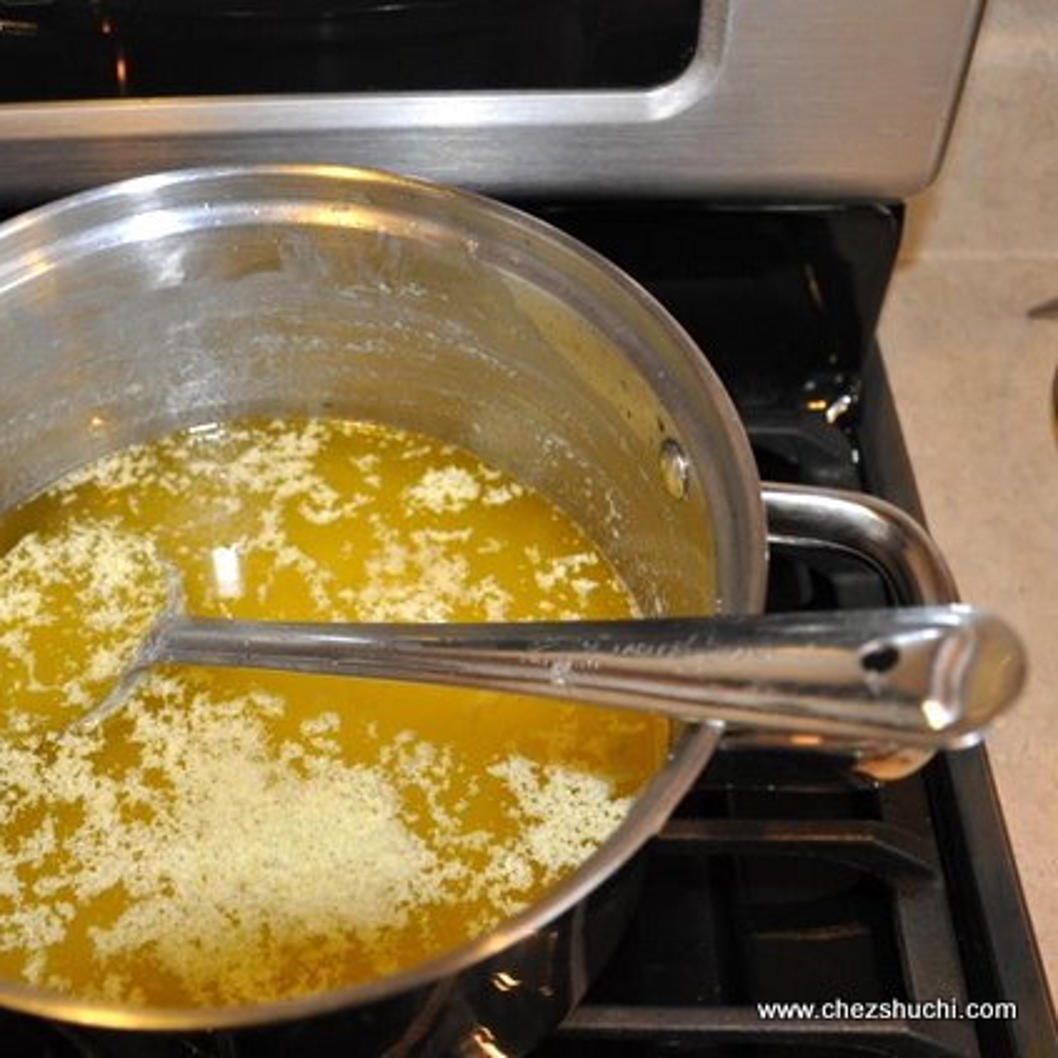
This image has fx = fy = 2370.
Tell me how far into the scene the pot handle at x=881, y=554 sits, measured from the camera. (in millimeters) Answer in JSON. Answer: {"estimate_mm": 575}
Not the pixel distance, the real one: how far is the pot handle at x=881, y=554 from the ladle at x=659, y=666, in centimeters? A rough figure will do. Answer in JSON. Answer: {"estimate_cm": 7}
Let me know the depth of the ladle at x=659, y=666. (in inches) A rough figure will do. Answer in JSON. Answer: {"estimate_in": 22}
